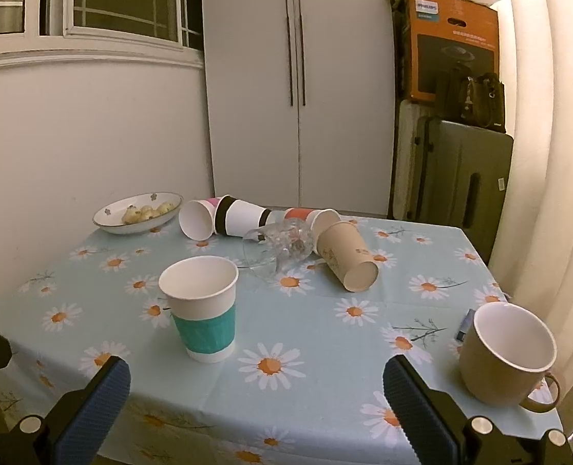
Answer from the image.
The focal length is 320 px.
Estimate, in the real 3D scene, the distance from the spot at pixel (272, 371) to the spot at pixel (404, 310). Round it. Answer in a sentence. The segment joining the spot at pixel (272, 371) and the spot at pixel (404, 310) has a length of 19 cm.
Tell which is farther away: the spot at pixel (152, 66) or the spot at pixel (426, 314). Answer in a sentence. Between the spot at pixel (152, 66) and the spot at pixel (426, 314), the object deeper in the scene is the spot at pixel (152, 66).
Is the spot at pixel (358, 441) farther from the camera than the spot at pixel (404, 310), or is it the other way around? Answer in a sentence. Between the spot at pixel (358, 441) and the spot at pixel (404, 310), the more distant from the lens is the spot at pixel (404, 310).
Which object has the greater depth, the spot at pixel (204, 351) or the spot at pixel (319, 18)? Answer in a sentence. Looking at the spot at pixel (204, 351) and the spot at pixel (319, 18), the one further back is the spot at pixel (319, 18).
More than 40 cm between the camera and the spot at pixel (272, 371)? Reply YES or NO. NO
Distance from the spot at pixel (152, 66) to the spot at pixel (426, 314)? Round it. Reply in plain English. Straight-line distance, the spot at pixel (426, 314) to the spot at pixel (152, 66): 136 cm.
